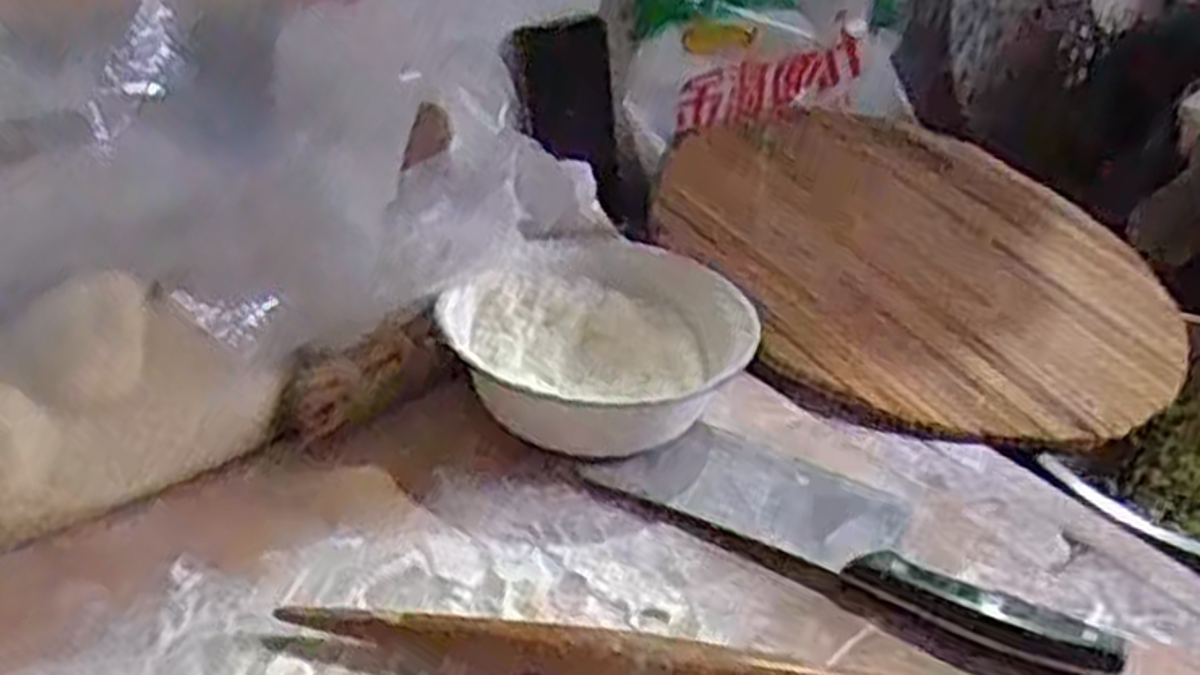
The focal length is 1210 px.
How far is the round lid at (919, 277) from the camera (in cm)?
89.1
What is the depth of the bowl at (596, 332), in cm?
70.4
